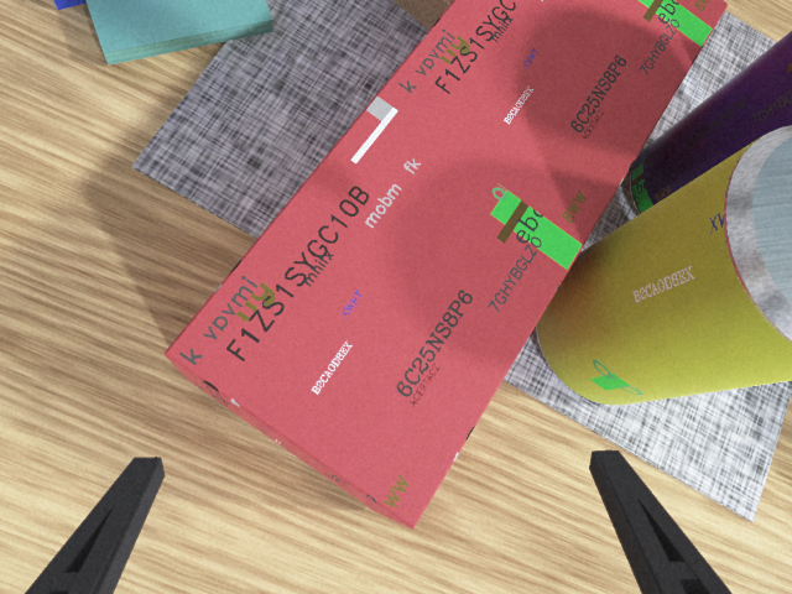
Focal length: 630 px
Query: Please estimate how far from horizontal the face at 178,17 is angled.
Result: About 0°
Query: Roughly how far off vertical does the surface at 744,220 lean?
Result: About 45°
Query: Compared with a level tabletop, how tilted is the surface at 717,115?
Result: About 90°
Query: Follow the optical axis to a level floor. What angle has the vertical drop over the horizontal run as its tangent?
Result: About 72°
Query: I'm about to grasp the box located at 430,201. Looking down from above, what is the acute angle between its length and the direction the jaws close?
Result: About 55°
